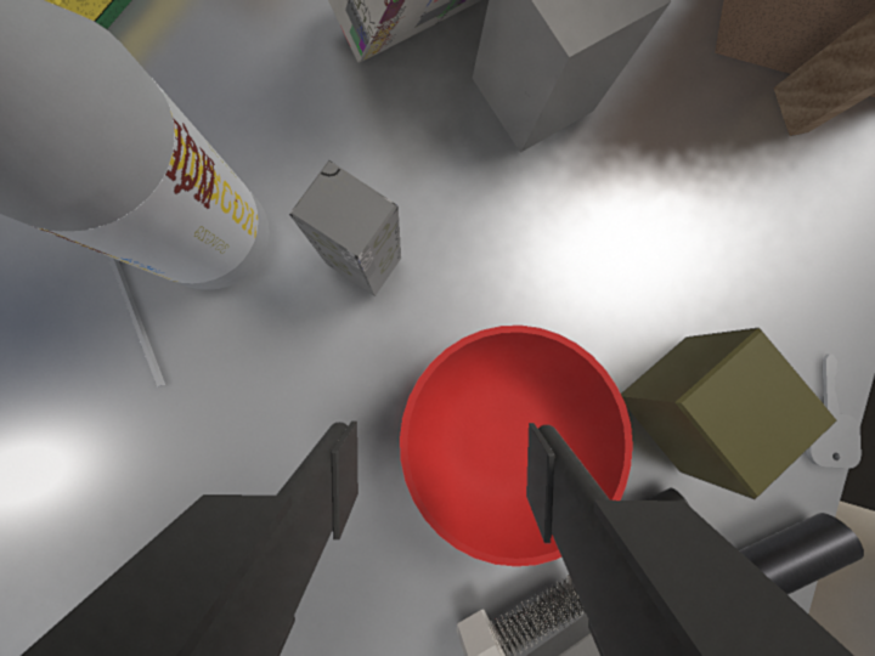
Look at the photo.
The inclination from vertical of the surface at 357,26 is 0 deg.
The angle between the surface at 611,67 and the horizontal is 90 deg.
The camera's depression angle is 83 deg.
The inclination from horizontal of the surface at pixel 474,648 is 59 deg.
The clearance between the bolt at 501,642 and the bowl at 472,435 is 22 mm.
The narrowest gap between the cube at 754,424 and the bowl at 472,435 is 12 mm.
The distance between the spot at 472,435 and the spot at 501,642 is 82 mm.
